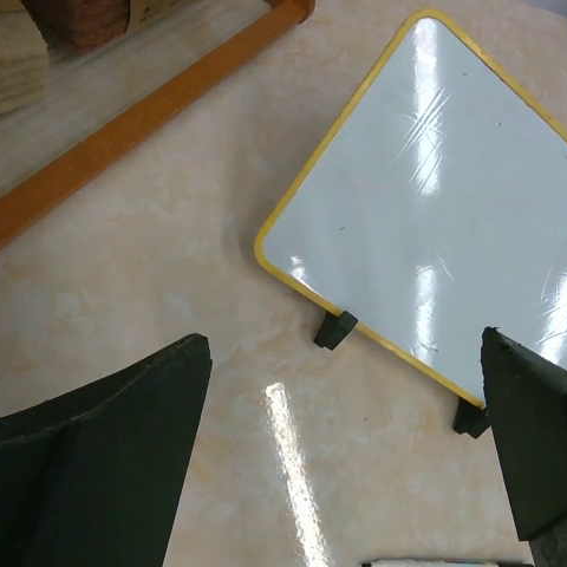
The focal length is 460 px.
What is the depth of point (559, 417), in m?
0.095
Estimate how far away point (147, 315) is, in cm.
30.0
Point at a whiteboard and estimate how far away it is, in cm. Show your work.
Position in the image: (447, 215)
Edge pixels: (372, 336), (555, 125)
Size in pixels = √((555 − 372)² + (336 − 125)²) = 279 px
Real size ≈ 20.7 cm
Depth = focal length × real size ÷ size in pixels = 460 × 20.7 ÷ 279 = 34.1 cm
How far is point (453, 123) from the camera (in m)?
0.324
